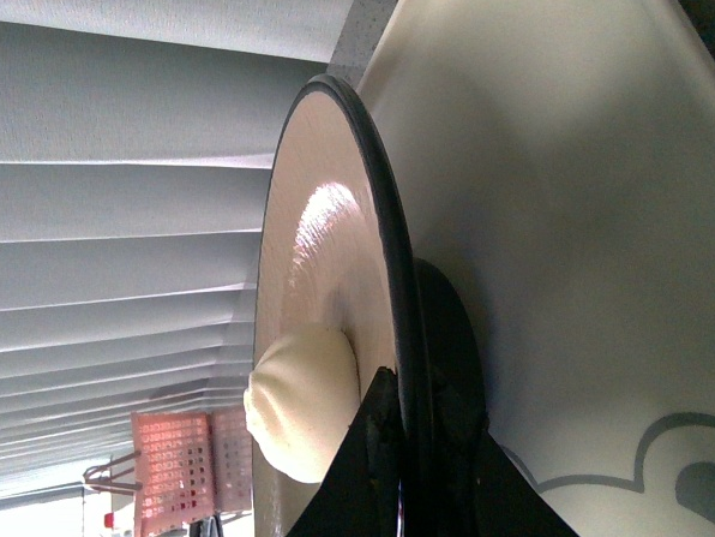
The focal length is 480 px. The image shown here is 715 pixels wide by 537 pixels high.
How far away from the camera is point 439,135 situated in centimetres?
15.8

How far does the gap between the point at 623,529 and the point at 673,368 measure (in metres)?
0.038

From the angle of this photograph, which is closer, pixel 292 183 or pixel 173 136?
pixel 292 183

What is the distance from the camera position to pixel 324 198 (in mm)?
183

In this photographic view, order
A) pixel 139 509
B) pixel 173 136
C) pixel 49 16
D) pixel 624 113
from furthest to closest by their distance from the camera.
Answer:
pixel 139 509 > pixel 173 136 > pixel 49 16 > pixel 624 113

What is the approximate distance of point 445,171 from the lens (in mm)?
155

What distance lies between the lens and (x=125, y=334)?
67.7 cm

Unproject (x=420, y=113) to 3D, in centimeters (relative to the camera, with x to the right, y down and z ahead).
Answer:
(2.2, -5.4, 16.8)

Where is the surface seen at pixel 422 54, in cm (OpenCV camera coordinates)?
(2.2, -7.3, 16.4)

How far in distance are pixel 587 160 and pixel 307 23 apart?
0.181 meters

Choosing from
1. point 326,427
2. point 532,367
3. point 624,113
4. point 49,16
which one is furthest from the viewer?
point 49,16

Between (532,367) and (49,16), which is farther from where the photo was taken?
(49,16)

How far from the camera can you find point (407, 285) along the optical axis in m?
0.081

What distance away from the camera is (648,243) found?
0.304 feet

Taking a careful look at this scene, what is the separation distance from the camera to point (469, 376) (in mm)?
139

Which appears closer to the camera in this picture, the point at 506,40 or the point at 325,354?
the point at 506,40

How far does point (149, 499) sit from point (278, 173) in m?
1.049

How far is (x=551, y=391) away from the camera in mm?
118

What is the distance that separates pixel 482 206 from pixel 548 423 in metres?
0.061

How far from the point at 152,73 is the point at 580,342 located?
0.273 meters

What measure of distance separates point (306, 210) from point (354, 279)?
0.150 ft

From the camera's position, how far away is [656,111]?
8.8cm

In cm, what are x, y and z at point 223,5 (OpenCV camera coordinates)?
(-6.1, -12.1, 21.8)
